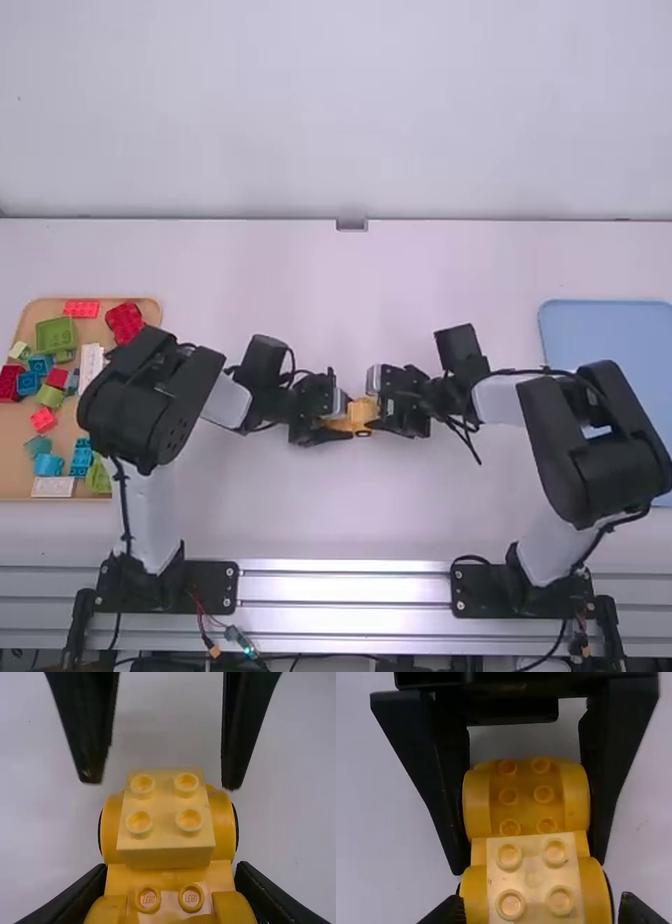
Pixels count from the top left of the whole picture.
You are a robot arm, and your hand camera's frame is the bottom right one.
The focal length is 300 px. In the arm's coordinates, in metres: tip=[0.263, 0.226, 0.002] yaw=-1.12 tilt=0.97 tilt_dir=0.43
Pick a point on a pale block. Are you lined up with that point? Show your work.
Pale block: at (536, 918)
Going straight down, the gripper lands at: (541, 911)
Offset right in the image: about -0.001 m
Offset up in the image: about -0.002 m
Image right, in the arm's axes = (cos(yaw), sin(yaw)) = (cos(-1.12), sin(-1.12)) = (0.436, -0.900)
Image up, in the arm's axes = (-sin(yaw), cos(yaw)) = (0.900, 0.436)
Move = offset right * image right + offset up * image up = -0.001 * (0.436, -0.900) + (-0.002) * (0.900, 0.436) = (-0.002, 0.000) m
Goal = tip + move = (0.263, 0.226) + (-0.002, 0.000) = (0.261, 0.226) m
Length of the move = sqrt((-0.002)^2 + 0.000^2) = 0.002 m
Lined up (within 0.02 m)? 0.002 < 0.02, so yes
